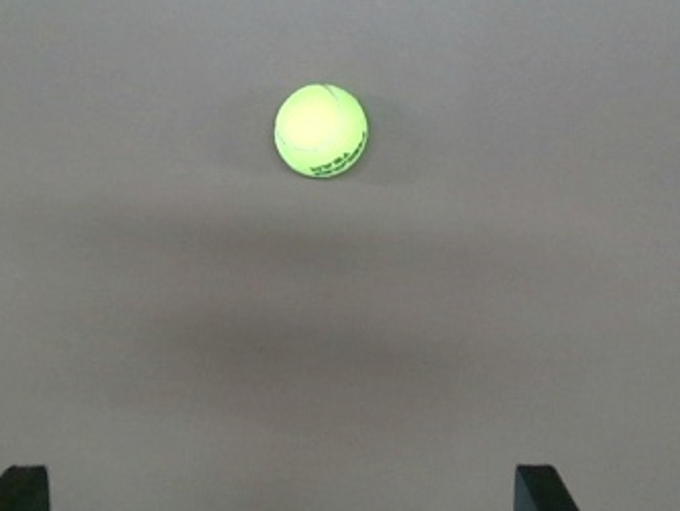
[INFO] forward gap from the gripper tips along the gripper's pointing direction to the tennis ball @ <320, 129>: 38.6 centimetres
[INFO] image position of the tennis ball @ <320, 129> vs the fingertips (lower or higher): higher
